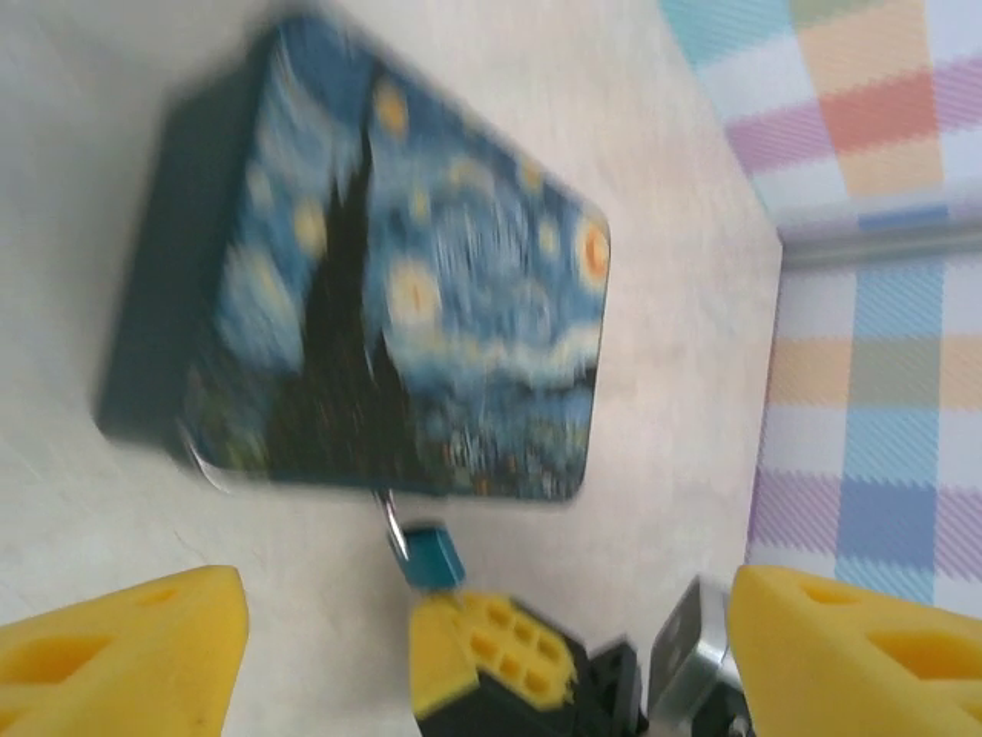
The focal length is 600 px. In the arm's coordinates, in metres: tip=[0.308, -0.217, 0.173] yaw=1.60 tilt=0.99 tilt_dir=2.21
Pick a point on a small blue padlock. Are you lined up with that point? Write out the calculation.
Small blue padlock: pixel (424, 548)
Going straight down, the gripper lands at: (106, 499)
Gap right in the picture ≈ 0.089 m
Gap up in the picture ≈ -0.026 m
Picture right, in the arm's axes = (cos(yaw), sin(yaw)) = (cos(1.60), sin(1.60)) = (-0.029, 1.000)
Picture up, in the arm's axes = (-sin(yaw), cos(yaw)) = (-1.000, -0.029)
Move = gap right × picture right + gap up × picture up = 0.089 × (-0.029, 1.000) + (-0.026) × (-1.000, -0.029) = (0.023, 0.090) m
Goal = tip + move = (0.308, -0.217) + (0.023, 0.090) = (0.331, -0.127) m
Length of the move = √(0.023² + 0.090²) = 0.093 m
Lined up (within 0.02 m)? 0.093 ≥ 0.02, so no
